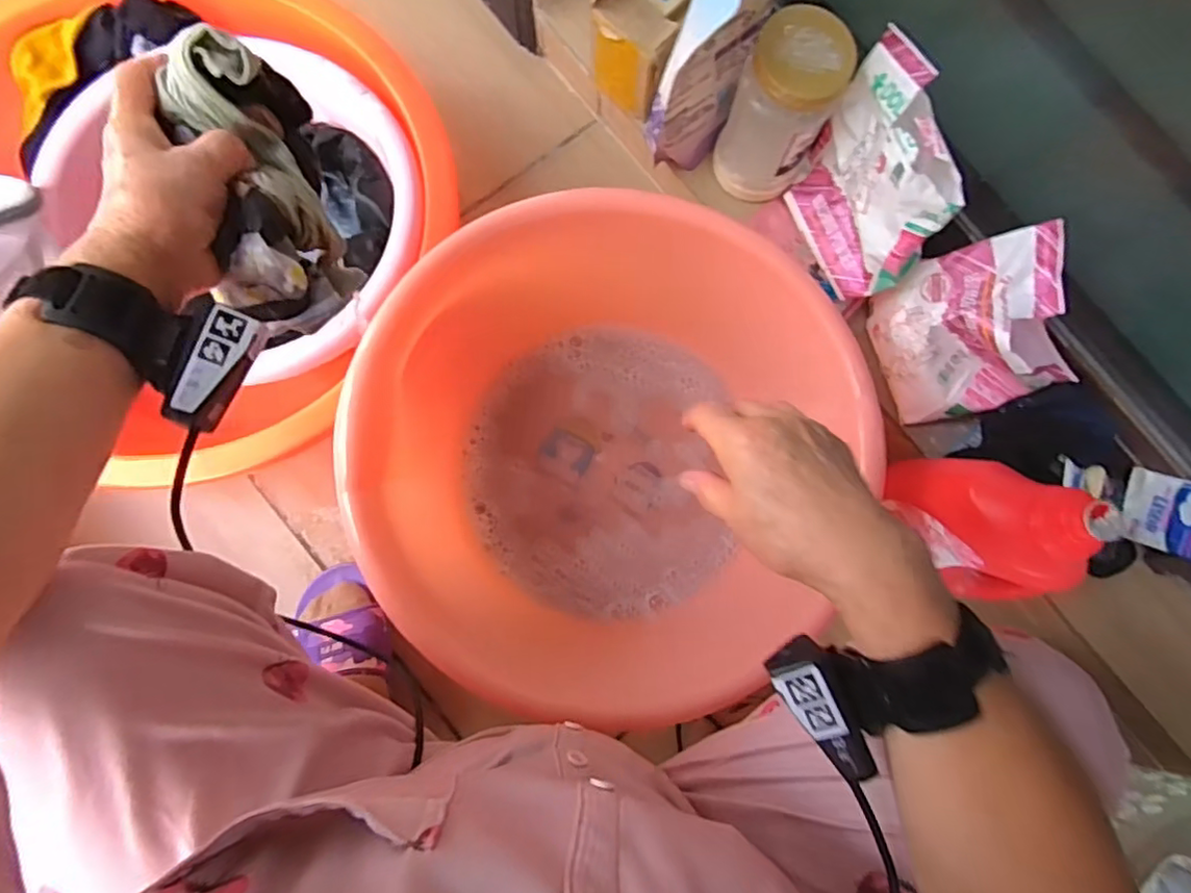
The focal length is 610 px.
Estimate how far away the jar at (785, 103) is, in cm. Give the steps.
Edges: (828, 11), (734, 197)
Physical span ≈ 21.7 cm
Span in pixels = √((828 − 734)² + (197 − 11)²) = 208 px
Depth = focal length × physical span / span in pixels = 610 × 21.7 / 208 = 63.6 cm
